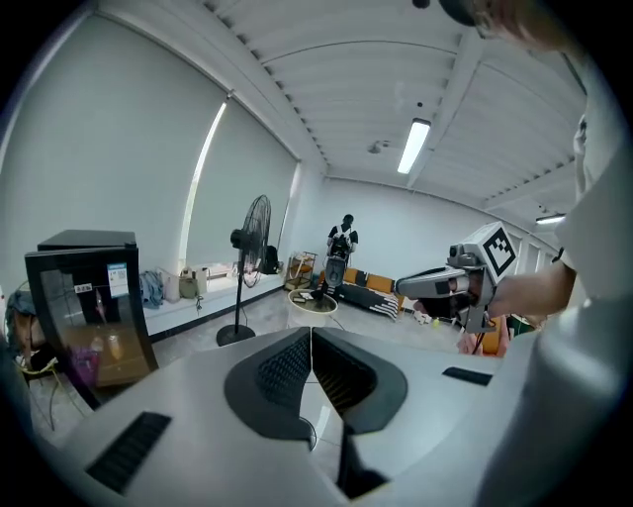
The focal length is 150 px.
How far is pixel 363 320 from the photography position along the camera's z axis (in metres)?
2.337

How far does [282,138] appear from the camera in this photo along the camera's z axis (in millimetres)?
1834

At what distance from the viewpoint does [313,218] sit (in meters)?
3.304

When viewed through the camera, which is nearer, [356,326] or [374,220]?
[356,326]

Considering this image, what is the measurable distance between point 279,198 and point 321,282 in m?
1.798

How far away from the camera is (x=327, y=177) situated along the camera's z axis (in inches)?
129.39

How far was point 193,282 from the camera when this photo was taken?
3.878 feet

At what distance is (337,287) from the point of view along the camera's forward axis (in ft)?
9.398

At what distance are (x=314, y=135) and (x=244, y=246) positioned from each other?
2.223 m

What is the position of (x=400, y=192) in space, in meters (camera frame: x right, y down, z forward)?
(1.915, -1.349, 2.855)

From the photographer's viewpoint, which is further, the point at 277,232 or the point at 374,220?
the point at 374,220

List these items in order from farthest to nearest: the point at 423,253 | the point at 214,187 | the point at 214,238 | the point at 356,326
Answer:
the point at 423,253 → the point at 356,326 → the point at 214,238 → the point at 214,187

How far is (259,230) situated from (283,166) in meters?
1.578

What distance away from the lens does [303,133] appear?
191.2 cm

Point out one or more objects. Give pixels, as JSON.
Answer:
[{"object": "person", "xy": [340, 234]}]

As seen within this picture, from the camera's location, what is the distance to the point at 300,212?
2.697m

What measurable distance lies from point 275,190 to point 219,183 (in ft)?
3.237

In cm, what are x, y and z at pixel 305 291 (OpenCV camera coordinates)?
(-9.9, 49.1, 190.3)
